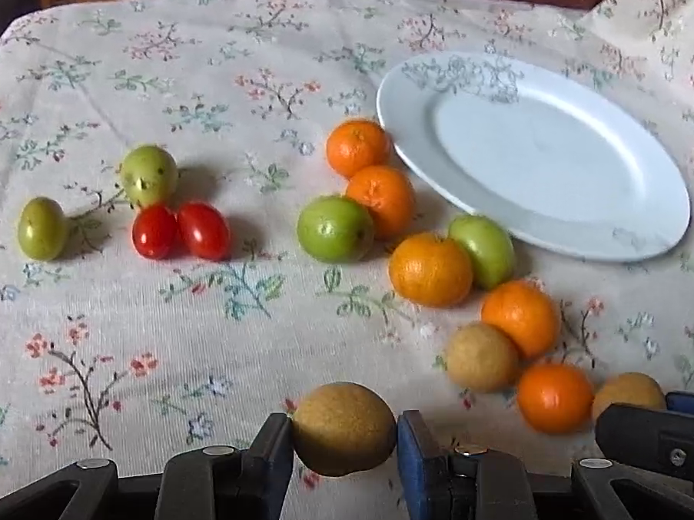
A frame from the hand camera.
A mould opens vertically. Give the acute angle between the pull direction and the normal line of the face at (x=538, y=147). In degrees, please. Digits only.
0
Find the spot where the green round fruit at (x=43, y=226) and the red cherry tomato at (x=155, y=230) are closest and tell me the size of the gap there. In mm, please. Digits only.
31
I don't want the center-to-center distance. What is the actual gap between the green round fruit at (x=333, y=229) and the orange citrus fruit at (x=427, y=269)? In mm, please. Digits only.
12
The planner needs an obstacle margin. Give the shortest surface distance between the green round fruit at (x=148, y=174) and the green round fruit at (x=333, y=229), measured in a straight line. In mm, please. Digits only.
61
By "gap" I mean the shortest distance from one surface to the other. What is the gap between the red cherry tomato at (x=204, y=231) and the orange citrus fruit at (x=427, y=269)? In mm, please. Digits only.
68
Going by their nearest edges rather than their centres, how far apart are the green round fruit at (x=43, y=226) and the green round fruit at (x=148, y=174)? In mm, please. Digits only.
31
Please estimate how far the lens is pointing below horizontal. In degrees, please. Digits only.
46
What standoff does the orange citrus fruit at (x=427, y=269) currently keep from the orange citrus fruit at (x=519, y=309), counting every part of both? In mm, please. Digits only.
10
